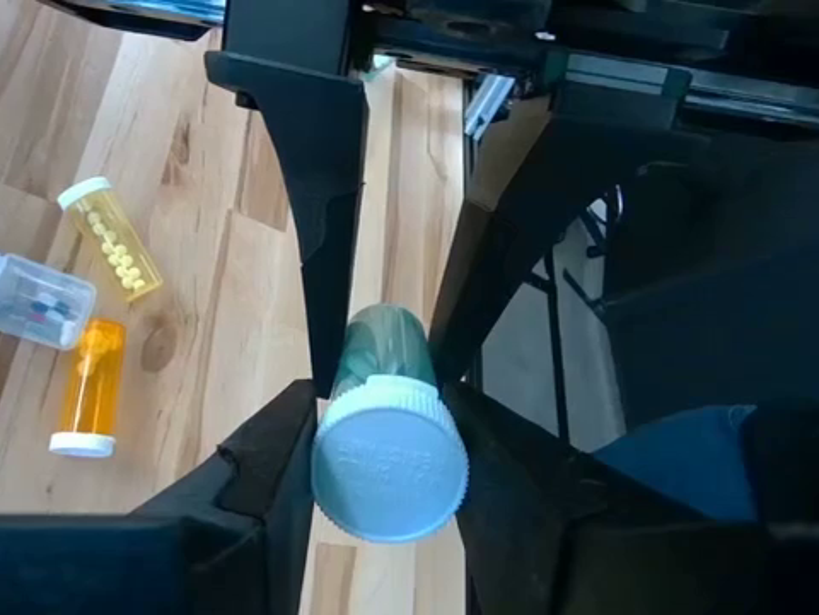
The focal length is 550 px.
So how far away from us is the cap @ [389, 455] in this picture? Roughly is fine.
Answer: 0.09 meters.
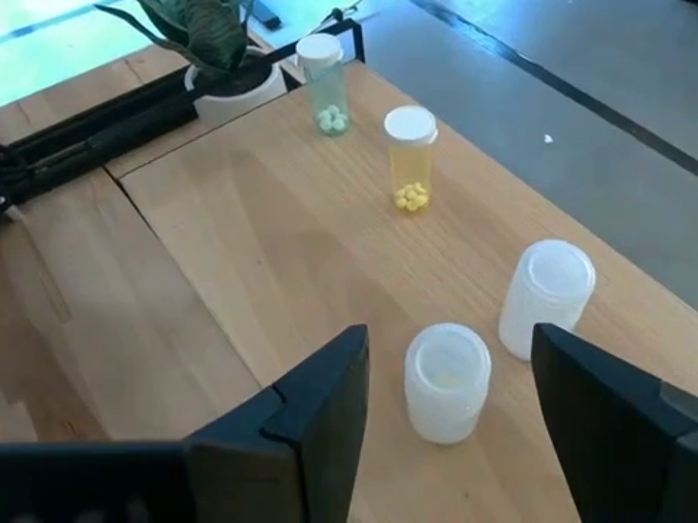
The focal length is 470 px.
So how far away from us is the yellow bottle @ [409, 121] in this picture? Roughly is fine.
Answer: 0.24 meters.
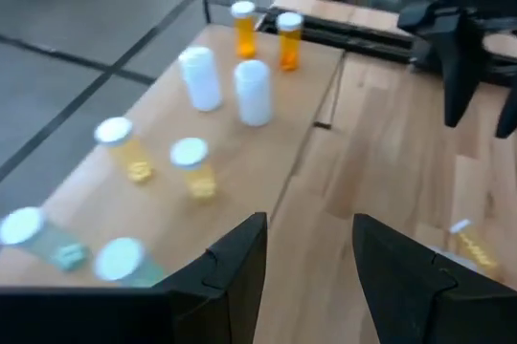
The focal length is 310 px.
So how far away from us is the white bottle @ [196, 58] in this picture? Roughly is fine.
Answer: 0.30 meters.
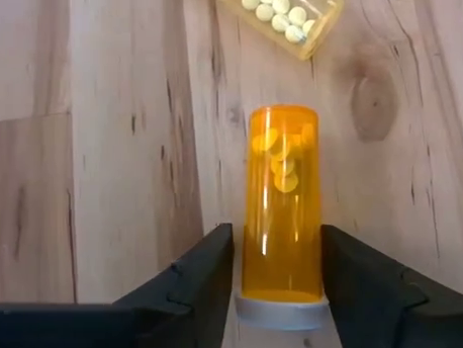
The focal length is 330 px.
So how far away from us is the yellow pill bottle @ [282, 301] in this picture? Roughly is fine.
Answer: 0.09 meters.
